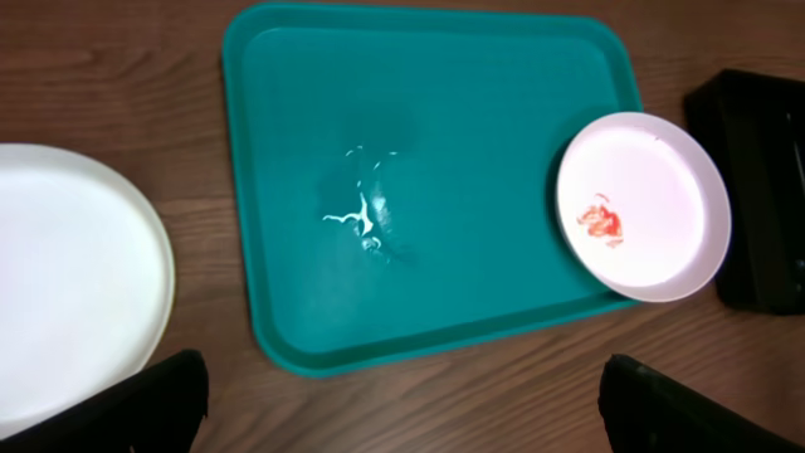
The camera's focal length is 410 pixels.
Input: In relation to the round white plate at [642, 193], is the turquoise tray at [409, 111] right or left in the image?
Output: left
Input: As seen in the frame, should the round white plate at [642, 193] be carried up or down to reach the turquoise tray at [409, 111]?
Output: up
